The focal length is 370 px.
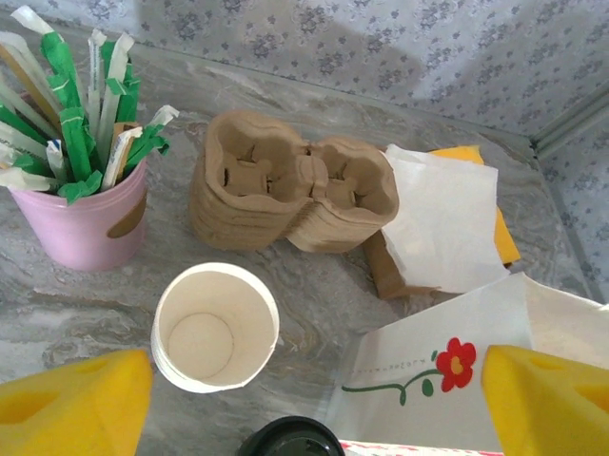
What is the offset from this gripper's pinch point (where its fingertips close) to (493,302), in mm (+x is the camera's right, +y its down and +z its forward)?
(122, 15, 155)

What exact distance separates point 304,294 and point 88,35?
477 millimetres

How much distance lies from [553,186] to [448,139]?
0.32m

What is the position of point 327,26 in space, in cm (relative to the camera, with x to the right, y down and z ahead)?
(2.9, -31.1, 56.9)

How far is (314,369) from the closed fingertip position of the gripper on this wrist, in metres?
0.36

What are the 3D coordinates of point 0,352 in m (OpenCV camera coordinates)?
(-0.282, 0.114, 0.338)

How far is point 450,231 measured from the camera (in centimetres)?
54.3

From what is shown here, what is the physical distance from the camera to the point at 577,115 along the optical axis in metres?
0.77

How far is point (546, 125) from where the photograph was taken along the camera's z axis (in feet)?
2.69

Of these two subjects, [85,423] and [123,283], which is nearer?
[85,423]

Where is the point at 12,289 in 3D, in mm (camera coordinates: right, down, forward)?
(-290, 60, 361)

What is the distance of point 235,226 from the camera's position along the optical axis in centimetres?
36.3

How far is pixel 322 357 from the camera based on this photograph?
17.39 inches

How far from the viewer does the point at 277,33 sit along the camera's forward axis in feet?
1.88

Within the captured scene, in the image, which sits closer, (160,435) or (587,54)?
(160,435)

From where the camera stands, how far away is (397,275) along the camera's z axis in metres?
0.47

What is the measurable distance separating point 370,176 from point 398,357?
21.5cm

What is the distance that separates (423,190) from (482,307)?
0.33 m

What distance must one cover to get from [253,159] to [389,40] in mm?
359

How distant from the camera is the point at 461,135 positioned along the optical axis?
2.409ft

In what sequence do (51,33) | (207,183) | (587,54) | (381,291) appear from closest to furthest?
(51,33), (207,183), (381,291), (587,54)

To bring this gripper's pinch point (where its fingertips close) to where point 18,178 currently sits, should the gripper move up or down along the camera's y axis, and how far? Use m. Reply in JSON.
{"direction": "up", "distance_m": 0.065}

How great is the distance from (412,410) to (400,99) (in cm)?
60.2

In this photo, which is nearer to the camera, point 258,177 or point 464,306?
point 464,306

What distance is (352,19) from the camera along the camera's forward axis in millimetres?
560

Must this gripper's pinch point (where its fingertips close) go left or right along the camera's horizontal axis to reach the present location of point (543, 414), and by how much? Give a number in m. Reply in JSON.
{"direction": "right", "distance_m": 0.043}

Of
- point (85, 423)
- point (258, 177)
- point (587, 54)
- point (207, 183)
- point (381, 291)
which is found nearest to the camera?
point (85, 423)
